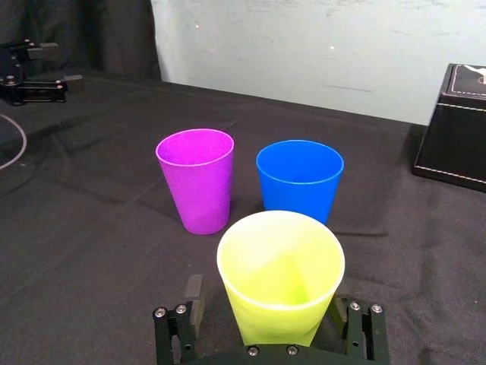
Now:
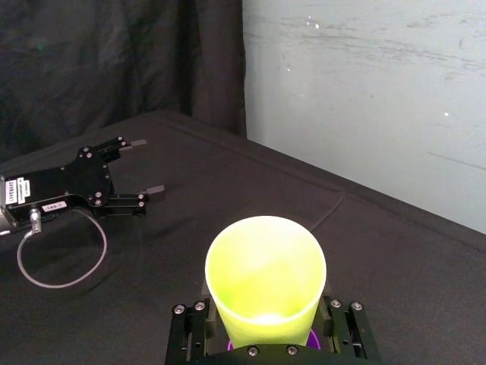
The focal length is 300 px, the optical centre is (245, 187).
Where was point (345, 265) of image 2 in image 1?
[258, 142]
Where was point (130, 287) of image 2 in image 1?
[57, 182]
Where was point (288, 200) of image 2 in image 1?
[206, 113]
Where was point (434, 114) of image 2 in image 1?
[323, 49]
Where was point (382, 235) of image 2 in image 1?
[287, 123]
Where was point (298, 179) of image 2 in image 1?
[214, 100]
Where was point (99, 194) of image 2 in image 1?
[10, 77]
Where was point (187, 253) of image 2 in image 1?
[113, 154]
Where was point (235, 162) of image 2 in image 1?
[153, 96]
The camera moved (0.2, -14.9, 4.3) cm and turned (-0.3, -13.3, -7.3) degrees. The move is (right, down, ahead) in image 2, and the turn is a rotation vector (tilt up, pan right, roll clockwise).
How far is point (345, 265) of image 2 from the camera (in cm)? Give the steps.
In image 1: (258, 142)
Lens distortion: small
Corrected for the turn = (258, 142) rotated by (0.3, 13.3, 7.3) degrees = (336, 145)
Shift in y = 145 - 265 = -120 px
Pixels from centre = 145 - 187 = -42 px
Depth = (focal length * move down - pixels from centre * move ahead) / shift = (300 * (-14.9) - (-42) * 4.3) / (-120) = (-4470 - (-180.6)) / (-120) = -4289.4 / (-120) = 35.7 cm
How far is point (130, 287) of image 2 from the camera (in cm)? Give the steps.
In image 1: (57, 182)
Lens distortion: small
Corrected for the turn = (57, 182) rotated by (0.3, 13.3, 7.3) degrees = (145, 164)
Shift in y = 164 - 287 = -123 px
Pixels from centre = 164 - 187 = -23 px
Depth = (focal length * move down - pixels from centre * move ahead) / shift = (300 * (-14.9) - (-23) * 4.3) / (-123) = (-4470 - (-98.9)) / (-123) = -4371.1 / (-123) = 35.5 cm
